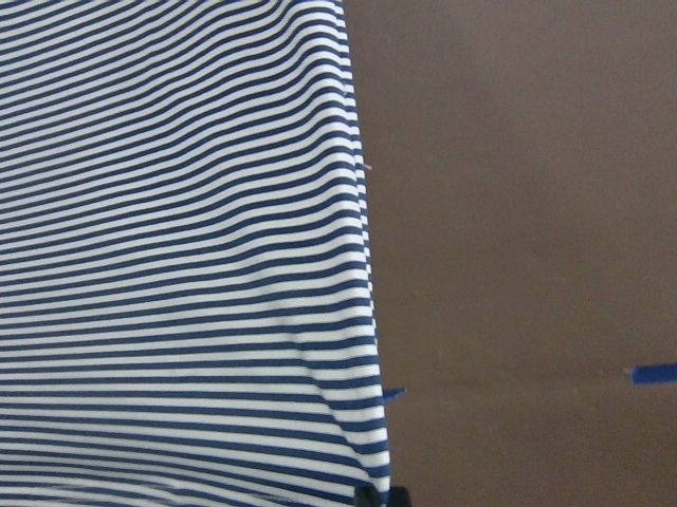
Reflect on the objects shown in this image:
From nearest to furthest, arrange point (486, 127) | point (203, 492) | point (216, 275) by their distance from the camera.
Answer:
point (203, 492)
point (216, 275)
point (486, 127)

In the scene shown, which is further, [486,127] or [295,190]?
[486,127]

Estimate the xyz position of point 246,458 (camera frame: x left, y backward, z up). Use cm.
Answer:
(3.7, -19.4, -8.2)

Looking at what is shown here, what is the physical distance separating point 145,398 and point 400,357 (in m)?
0.131

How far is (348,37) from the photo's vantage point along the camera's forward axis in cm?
25.3

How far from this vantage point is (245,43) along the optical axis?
0.780ft

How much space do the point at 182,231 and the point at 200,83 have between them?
7.6 cm

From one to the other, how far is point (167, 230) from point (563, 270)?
7.81 inches

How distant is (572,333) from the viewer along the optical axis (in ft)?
0.830

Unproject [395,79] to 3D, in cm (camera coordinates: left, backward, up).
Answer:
(-2.8, -25.1, 8.9)

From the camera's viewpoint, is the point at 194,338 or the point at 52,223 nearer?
the point at 194,338

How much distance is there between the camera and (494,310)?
0.258 m

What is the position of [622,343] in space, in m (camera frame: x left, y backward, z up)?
(-0.144, -0.250, -0.047)

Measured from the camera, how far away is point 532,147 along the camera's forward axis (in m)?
0.245

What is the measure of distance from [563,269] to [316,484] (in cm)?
16.0

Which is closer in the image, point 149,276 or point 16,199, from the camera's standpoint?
point 149,276

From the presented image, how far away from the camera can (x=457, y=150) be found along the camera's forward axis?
251 mm

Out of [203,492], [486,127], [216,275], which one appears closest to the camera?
[203,492]

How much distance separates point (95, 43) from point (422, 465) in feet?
0.967

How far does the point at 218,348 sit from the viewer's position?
0.697ft

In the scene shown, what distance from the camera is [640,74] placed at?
9.17 inches

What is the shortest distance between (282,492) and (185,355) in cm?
7.2

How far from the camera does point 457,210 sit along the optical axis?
0.835 ft
